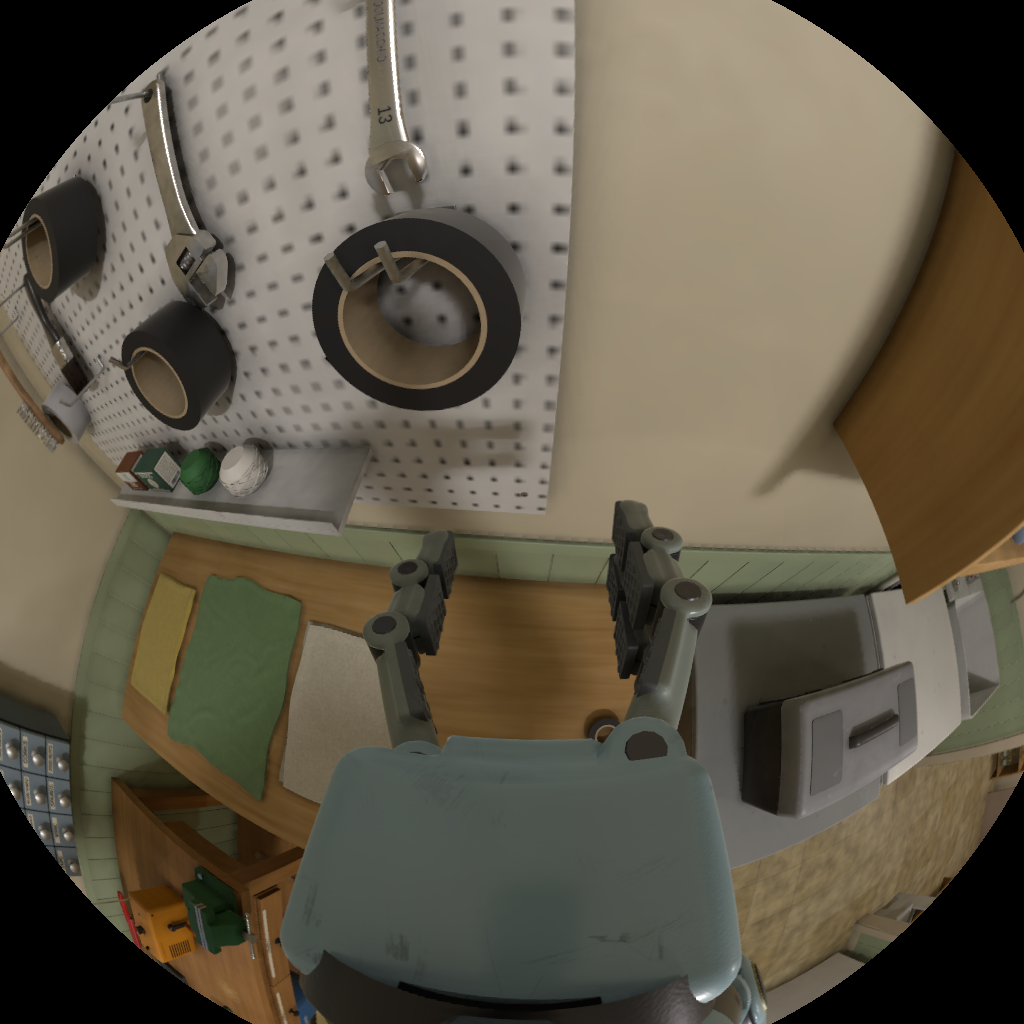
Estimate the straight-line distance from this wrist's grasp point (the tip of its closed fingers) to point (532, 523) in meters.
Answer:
0.32

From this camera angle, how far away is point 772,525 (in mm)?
416

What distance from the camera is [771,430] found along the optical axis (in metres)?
0.27

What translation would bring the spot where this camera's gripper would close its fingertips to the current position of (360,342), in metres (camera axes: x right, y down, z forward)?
(-0.096, -0.117, 0.026)

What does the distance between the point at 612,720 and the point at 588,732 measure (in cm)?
4.4

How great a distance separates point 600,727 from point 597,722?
0.01 meters

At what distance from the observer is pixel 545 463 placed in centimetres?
32.7

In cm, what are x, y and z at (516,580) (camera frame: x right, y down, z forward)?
(0.8, 12.7, 63.6)

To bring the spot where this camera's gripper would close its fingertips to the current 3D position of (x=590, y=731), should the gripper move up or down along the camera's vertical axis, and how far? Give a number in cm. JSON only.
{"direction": "down", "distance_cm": 33.3}

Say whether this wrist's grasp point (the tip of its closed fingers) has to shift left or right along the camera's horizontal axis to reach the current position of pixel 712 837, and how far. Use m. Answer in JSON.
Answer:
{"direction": "right", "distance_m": 0.021}

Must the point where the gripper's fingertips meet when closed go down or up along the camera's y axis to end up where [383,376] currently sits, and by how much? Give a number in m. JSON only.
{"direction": "up", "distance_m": 0.097}

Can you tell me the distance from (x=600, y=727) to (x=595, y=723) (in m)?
0.01

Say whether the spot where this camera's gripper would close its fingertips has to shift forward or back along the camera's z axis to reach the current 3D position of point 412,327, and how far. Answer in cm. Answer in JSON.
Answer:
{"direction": "forward", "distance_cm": 6.7}

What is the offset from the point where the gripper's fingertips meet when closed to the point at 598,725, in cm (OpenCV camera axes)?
(13.1, 32.5, 32.8)

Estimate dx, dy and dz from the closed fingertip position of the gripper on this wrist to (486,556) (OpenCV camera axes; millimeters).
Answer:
(-50, 54, 418)

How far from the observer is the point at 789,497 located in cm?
35.7

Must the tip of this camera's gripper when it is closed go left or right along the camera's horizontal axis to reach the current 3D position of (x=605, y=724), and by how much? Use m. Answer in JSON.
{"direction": "right", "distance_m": 0.142}

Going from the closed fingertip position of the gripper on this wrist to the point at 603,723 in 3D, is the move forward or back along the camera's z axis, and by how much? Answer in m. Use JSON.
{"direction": "forward", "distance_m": 0.330}

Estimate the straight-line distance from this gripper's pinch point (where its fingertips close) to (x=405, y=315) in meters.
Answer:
0.18

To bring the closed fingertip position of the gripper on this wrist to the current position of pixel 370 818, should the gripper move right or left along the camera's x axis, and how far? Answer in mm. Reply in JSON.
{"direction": "left", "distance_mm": 30}
